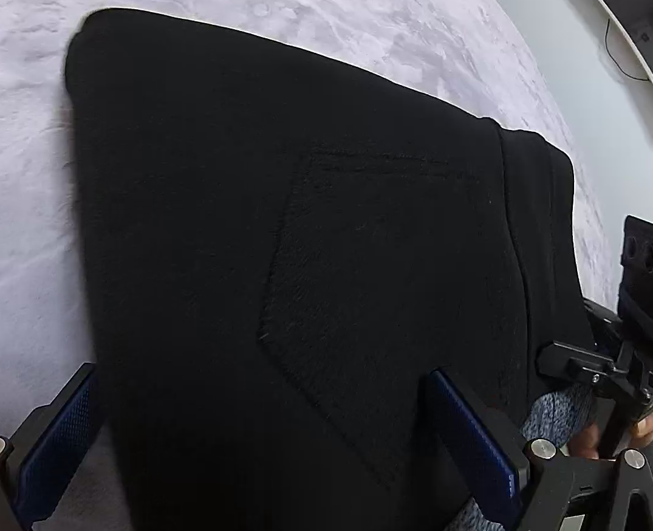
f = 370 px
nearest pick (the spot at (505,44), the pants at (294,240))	pants at (294,240)
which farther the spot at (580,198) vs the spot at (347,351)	spot at (580,198)
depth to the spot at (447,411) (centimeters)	10.3
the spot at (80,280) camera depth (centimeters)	9.5
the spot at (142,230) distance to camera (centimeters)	9.2
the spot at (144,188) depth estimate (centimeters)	9.3
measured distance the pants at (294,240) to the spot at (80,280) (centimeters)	6.7
